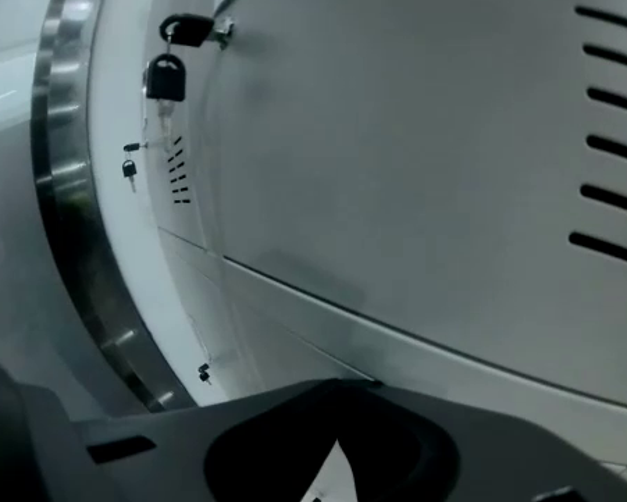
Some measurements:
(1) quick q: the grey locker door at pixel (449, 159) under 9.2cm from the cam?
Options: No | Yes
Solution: Yes
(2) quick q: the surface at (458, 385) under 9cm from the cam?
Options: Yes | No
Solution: Yes
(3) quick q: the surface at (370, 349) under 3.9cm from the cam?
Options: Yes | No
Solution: No
